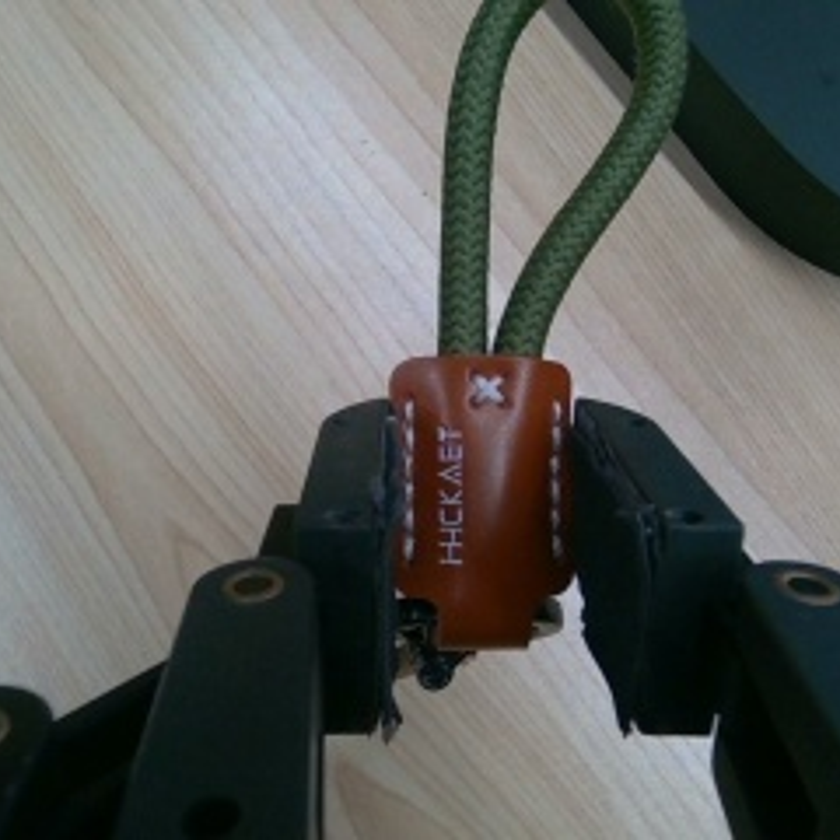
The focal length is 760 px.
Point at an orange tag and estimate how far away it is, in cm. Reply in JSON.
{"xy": [484, 565], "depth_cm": 9.6}
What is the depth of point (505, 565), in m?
0.10
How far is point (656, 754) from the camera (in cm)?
19.3
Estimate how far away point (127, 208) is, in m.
0.21
